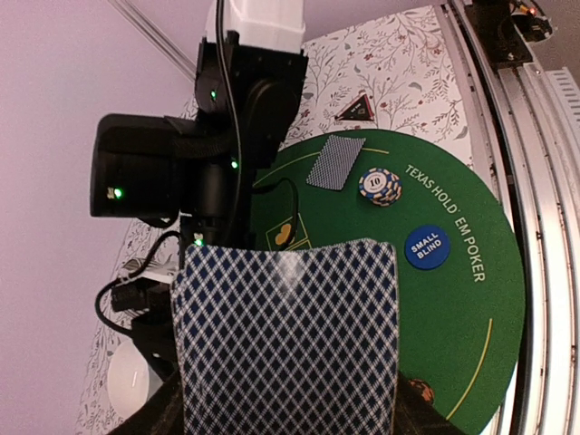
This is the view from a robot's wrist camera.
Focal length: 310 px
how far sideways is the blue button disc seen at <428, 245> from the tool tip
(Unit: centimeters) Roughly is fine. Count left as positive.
-14

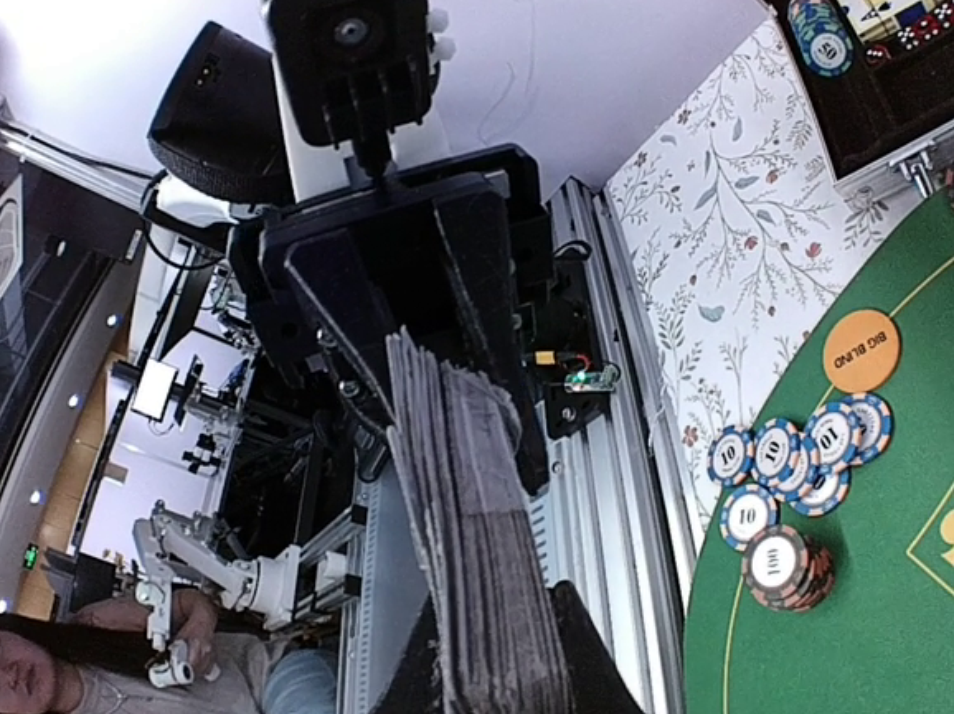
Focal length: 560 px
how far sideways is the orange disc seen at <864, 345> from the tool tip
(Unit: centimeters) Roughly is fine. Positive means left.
-20

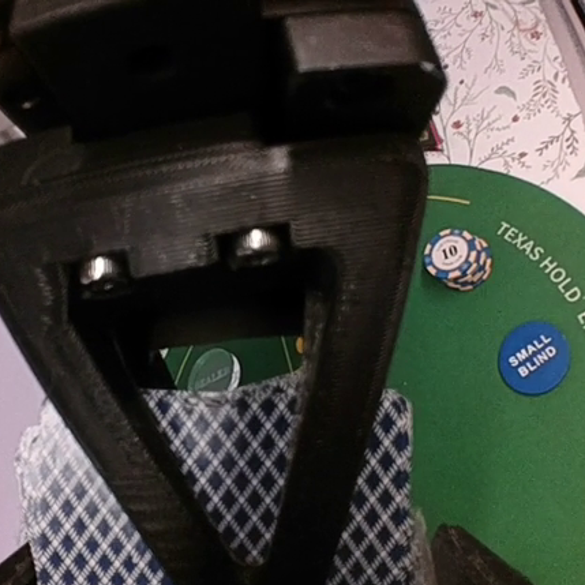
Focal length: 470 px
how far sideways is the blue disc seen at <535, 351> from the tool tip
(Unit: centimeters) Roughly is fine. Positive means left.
-18

